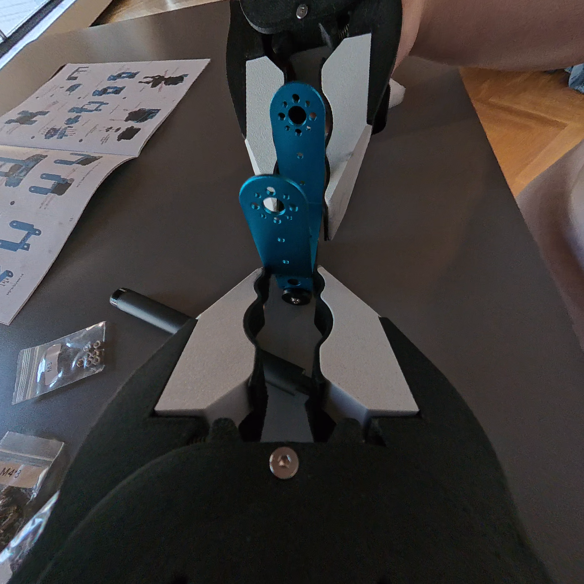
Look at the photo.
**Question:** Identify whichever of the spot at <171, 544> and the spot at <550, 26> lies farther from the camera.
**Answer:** spot at <550, 26>

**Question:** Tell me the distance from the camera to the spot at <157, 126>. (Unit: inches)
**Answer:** 11.7

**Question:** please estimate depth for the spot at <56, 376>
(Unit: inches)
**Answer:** 6.9

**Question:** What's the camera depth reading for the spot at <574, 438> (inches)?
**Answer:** 4.8

